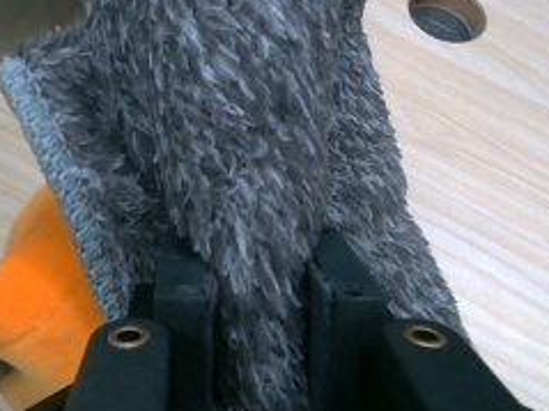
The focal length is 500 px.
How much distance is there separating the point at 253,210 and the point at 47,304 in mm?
47

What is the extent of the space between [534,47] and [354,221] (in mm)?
291

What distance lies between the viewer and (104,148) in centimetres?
8.6

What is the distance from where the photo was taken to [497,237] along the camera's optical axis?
0.269 m

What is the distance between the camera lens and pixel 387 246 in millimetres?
103

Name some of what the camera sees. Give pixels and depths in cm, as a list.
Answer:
- fuzzy grey cloth [260, 122]: 8.2 cm

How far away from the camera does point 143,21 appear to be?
0.080 meters

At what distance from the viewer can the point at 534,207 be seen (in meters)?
0.281

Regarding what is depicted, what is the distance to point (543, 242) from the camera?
0.897 ft

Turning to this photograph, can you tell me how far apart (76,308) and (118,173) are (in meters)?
0.030

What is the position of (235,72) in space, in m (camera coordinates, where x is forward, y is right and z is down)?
(0.080, -0.006, -0.021)

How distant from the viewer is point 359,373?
3.04 inches

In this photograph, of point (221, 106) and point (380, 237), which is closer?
point (221, 106)

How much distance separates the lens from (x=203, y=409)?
7.3cm

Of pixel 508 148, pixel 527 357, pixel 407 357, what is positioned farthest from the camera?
pixel 508 148

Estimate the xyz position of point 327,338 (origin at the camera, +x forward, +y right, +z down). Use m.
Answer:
(0.076, 0.008, 0.020)

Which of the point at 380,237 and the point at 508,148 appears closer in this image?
the point at 380,237

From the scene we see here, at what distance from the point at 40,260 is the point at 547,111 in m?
0.305
